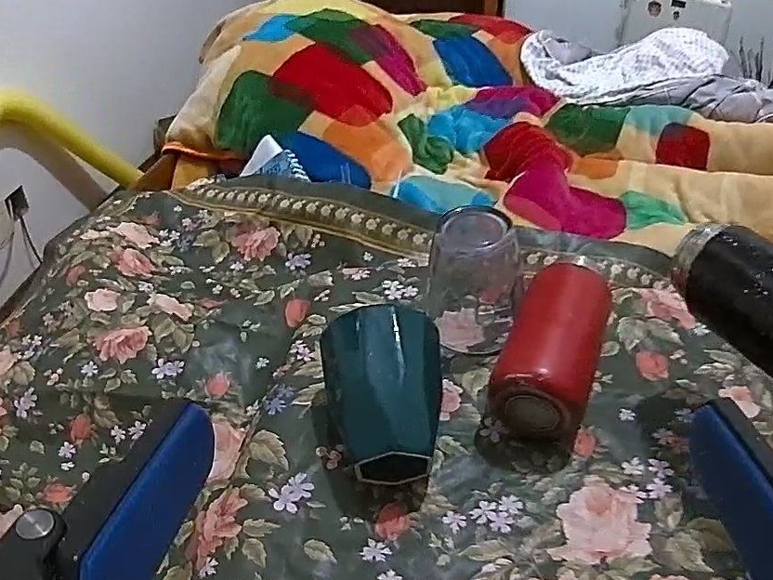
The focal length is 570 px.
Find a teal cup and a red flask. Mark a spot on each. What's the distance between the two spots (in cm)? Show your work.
Teal cup: at (381, 353), depth ≈ 30.9 cm
Red flask: at (551, 357), depth ≈ 31.9 cm
Gap across the image ≈ 9.6 cm
Depth gap = 31.9 - 30.9 = 1.0 cm
Straight-line distance = √(gap across the image² + depth gap²) = √(9.6² + 1.0²) = 9.7 cm
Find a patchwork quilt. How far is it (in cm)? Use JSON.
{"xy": [422, 110], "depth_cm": 88.9}
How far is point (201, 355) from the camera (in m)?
0.404
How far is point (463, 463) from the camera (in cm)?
32.4
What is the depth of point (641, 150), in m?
0.829
